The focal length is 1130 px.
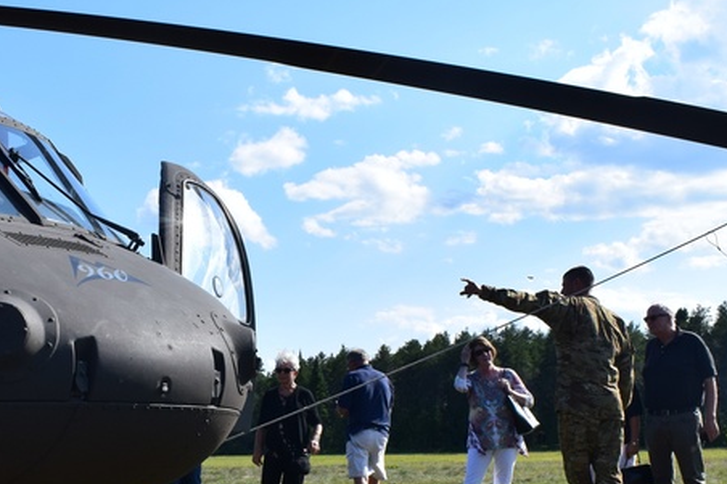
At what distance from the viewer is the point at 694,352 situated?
8.89 meters

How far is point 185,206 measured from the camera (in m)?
5.43

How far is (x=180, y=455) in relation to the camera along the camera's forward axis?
3927mm

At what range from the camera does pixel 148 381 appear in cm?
363

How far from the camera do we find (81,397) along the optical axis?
3.43 meters

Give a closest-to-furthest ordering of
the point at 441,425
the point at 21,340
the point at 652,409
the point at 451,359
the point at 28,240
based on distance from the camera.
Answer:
the point at 21,340, the point at 28,240, the point at 652,409, the point at 451,359, the point at 441,425

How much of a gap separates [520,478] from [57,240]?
71.1ft

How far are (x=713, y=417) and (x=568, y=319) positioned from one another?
199 cm

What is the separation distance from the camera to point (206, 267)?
5338mm

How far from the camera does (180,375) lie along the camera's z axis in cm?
378

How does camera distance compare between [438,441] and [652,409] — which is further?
[438,441]

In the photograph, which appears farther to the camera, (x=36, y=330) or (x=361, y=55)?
(x=361, y=55)

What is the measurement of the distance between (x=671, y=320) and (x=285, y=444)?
3.28 m

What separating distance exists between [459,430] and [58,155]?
6228cm

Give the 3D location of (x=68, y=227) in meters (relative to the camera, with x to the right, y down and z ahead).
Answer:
(-1.20, -0.06, 4.53)

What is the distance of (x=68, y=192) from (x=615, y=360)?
4.49 metres

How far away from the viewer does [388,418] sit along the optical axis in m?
9.77

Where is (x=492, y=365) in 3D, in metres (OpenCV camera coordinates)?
(1.03, 1.01, 9.29)

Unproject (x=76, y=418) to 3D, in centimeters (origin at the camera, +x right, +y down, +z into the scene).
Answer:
(-89, 55, 344)

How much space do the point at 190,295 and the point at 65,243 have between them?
0.52m

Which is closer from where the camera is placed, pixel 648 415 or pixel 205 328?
pixel 205 328

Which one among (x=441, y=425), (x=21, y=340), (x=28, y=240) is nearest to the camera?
(x=21, y=340)

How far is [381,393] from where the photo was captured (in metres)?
9.79
